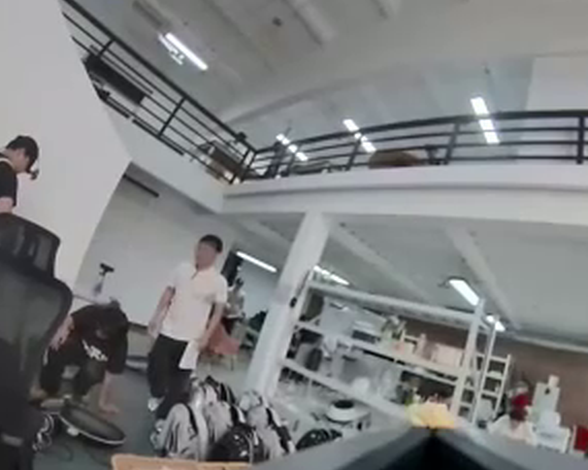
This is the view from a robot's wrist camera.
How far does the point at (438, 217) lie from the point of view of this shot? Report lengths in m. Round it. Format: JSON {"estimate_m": 2.5}
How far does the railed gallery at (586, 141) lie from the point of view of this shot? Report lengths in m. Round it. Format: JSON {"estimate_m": 1.9}
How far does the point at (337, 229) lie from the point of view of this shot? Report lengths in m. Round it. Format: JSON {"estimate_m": 4.5}
